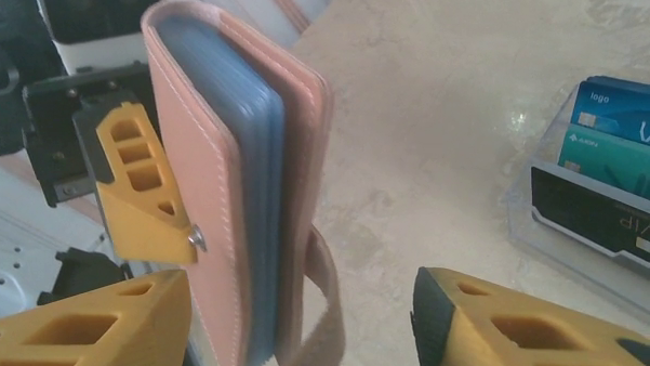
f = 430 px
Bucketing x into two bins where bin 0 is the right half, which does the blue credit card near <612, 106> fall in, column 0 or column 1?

column 0

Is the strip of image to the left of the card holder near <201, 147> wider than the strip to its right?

no

